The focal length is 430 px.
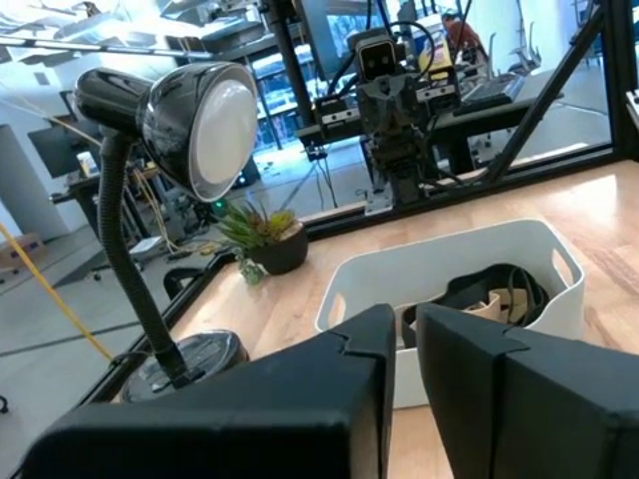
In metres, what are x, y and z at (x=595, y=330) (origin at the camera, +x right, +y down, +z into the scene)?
(0.226, 0.075, 0.331)

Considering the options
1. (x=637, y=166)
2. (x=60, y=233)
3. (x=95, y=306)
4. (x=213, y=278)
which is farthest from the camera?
(x=60, y=233)

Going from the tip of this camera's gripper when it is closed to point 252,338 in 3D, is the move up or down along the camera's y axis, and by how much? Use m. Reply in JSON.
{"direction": "down", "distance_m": 0.098}

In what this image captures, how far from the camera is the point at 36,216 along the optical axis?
5.408 m

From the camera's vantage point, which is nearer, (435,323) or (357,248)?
(435,323)

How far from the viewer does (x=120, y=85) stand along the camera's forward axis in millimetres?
413

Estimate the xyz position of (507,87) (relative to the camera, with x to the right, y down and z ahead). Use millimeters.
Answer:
(537, -434, 1183)

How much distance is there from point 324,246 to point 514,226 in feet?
1.319

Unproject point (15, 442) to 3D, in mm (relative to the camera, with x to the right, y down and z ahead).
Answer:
(-1477, 993, 2230)

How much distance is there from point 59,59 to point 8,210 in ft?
6.041

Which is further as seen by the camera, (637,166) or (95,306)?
(95,306)

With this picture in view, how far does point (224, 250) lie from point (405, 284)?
47.3cm

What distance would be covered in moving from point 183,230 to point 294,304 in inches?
175.87

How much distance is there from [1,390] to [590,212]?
3432 mm

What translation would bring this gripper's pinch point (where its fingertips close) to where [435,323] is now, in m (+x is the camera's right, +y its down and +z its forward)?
(0.004, -0.003, -0.021)

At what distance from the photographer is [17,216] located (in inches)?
211.51

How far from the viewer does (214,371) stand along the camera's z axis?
0.428 metres

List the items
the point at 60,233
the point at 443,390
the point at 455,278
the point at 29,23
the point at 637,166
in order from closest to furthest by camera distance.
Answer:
the point at 443,390 < the point at 455,278 < the point at 637,166 < the point at 29,23 < the point at 60,233

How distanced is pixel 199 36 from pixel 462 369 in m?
5.429

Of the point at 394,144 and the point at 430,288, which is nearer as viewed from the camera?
the point at 430,288

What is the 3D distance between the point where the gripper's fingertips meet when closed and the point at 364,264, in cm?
31.3

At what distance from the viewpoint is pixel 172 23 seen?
4.801 metres

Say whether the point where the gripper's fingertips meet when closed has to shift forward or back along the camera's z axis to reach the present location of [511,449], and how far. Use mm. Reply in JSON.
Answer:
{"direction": "back", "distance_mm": 59}

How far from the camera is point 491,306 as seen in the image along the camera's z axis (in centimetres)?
34.4

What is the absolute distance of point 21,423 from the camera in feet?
7.805

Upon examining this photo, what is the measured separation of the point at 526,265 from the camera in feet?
1.255

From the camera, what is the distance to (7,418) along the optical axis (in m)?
2.483
